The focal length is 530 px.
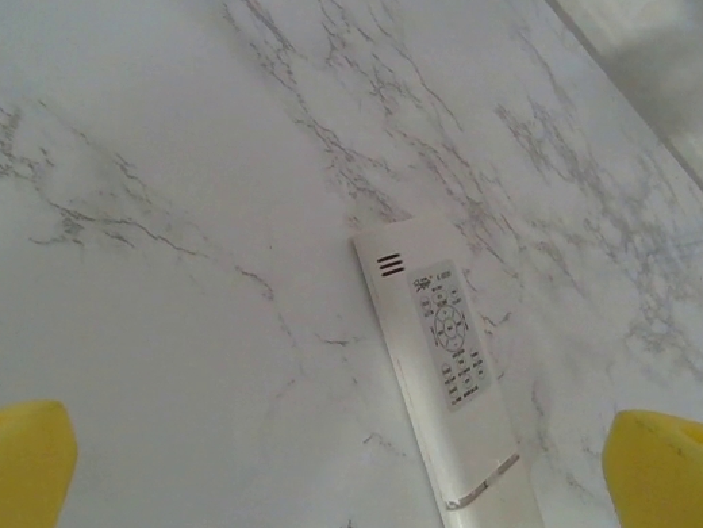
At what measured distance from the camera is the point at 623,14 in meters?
0.495

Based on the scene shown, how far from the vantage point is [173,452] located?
15.7 cm

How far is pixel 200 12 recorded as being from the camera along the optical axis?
0.670 feet

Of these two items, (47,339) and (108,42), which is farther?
(108,42)

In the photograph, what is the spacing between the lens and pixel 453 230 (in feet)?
0.928

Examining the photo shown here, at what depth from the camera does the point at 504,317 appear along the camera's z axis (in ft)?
0.970

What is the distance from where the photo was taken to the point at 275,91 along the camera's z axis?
22.1cm

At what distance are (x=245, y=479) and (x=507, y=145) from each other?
26.8 cm

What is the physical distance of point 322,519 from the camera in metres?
0.186

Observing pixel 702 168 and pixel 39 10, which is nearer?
pixel 39 10

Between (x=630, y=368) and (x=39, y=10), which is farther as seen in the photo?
(x=630, y=368)

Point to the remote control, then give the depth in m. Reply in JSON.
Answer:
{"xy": [445, 379], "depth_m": 0.222}

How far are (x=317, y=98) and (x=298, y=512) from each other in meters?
0.169

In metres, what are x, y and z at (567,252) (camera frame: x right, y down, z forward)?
(0.148, -0.008, 0.368)

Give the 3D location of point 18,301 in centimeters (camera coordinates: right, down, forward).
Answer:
(-9.0, 1.0, 13.9)

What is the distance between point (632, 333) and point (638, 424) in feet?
1.209

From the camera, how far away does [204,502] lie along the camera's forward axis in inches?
6.27
